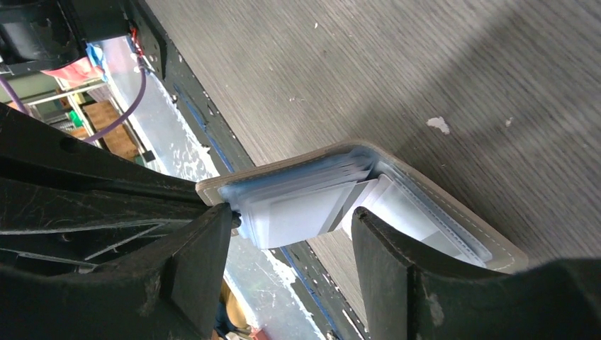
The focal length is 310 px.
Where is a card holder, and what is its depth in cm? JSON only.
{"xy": [297, 196], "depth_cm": 14.7}
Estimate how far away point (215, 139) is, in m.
0.369
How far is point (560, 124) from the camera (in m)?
0.098
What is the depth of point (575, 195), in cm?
10.3
